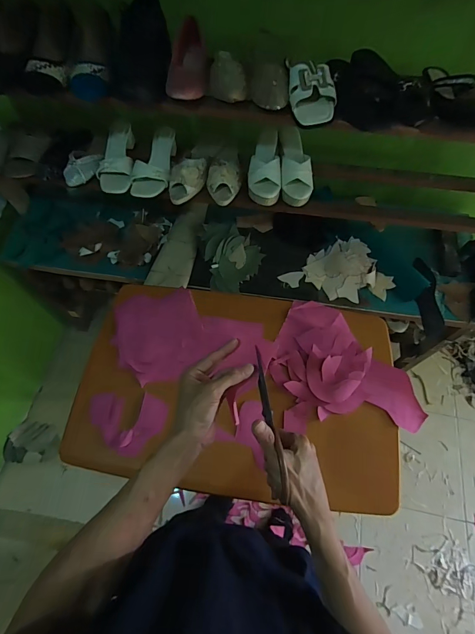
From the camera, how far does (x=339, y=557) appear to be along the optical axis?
36.9 cm

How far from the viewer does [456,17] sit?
2.601 ft

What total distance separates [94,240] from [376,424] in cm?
95.1

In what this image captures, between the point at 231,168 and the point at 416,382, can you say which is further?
the point at 416,382

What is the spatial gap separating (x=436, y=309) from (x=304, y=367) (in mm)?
489

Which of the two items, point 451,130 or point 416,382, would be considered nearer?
point 451,130

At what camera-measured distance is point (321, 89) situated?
2.093 ft

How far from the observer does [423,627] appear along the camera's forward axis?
3.673ft

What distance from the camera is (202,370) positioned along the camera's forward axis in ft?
1.523

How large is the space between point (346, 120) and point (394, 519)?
134.3cm

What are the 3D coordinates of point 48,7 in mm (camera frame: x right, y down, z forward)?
(-373, -610, 652)

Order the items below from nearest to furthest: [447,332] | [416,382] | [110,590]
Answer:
1. [110,590]
2. [447,332]
3. [416,382]

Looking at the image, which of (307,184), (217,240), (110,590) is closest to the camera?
(110,590)

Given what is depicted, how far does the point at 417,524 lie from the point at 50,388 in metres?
1.575

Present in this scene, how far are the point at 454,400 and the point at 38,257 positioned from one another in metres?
1.727

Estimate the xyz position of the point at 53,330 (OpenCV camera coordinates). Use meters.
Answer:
(-0.770, 0.058, 1.383)

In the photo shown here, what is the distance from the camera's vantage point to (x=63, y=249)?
3.407 ft

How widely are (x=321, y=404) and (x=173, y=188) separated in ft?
2.098

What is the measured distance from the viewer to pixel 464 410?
1415 millimetres

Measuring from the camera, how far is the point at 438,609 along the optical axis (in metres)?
1.135

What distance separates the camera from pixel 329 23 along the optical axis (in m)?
0.784

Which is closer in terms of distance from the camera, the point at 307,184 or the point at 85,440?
the point at 85,440

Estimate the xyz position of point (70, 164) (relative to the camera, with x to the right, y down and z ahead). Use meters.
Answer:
(-0.431, -0.393, 0.853)
